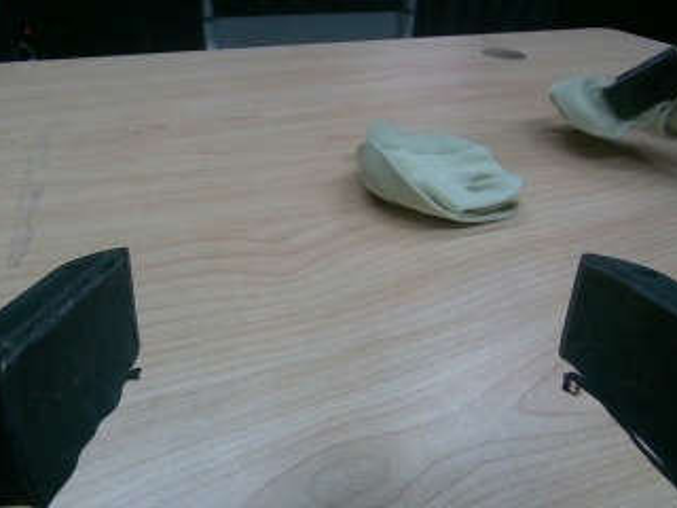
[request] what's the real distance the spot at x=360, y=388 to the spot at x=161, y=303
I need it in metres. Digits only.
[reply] 0.090
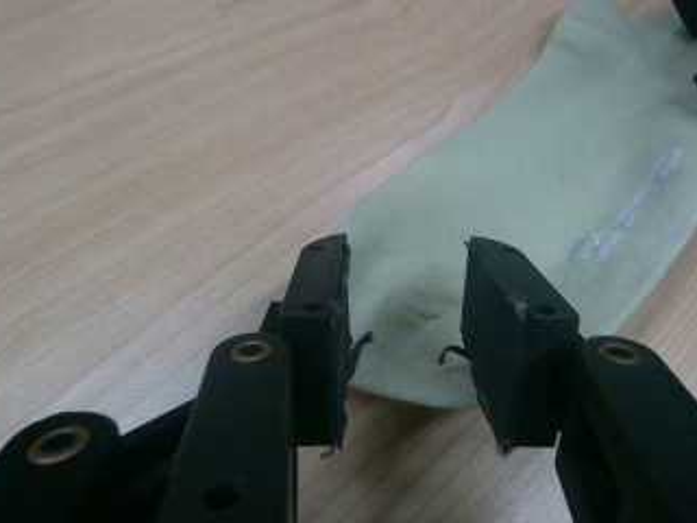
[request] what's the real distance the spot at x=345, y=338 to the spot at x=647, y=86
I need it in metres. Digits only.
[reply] 0.151
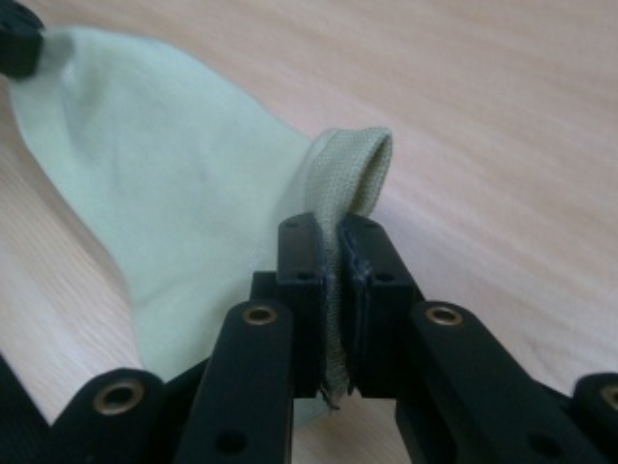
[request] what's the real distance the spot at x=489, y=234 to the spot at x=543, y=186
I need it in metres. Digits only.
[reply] 0.031
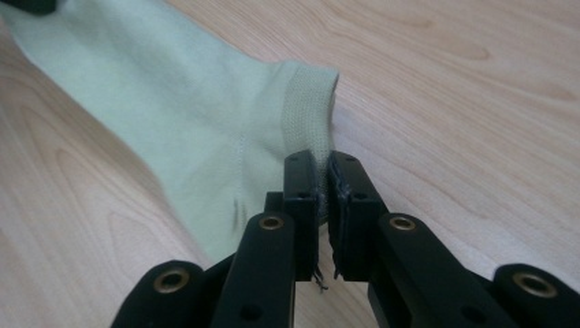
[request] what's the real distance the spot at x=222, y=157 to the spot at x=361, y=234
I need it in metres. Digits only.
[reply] 0.065
